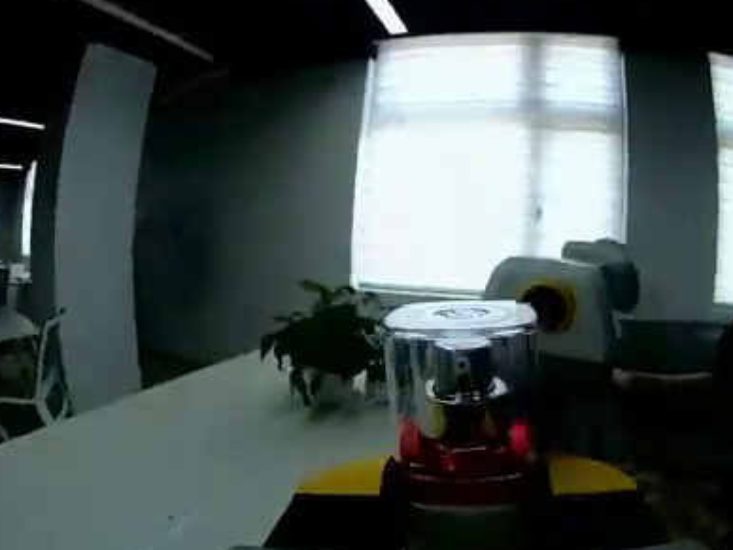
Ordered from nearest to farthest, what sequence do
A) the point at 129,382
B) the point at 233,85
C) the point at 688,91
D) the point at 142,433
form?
the point at 142,433 < the point at 688,91 < the point at 129,382 < the point at 233,85

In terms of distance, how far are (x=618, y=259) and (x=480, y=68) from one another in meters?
2.747

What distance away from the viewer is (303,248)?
297.4cm

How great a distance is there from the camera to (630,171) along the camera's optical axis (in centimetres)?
206.4

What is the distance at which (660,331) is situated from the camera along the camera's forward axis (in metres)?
1.647

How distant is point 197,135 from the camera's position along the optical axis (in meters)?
3.408

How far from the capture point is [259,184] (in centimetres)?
311.2

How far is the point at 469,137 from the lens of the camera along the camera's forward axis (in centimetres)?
250.4

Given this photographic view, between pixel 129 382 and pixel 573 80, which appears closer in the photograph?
pixel 573 80

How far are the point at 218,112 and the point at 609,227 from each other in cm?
334.5

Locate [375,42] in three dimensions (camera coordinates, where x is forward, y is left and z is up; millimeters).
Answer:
(2703, 23, 1755)

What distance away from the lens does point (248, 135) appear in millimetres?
3156

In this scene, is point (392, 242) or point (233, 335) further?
point (233, 335)

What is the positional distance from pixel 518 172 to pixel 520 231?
15.18 inches

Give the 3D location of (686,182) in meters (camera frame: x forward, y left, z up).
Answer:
(1.905, -1.999, 0.615)

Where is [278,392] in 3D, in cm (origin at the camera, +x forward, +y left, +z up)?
(122.5, 29.2, -36.5)

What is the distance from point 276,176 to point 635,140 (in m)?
2.607

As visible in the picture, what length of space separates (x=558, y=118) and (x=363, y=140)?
53.54 inches

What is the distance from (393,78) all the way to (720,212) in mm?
2501

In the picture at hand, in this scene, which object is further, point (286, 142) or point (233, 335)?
point (233, 335)

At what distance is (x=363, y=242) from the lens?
9.336 feet

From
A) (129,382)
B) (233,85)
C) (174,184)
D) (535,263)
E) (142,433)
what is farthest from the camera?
(174,184)

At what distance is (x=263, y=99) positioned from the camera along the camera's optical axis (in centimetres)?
309.7
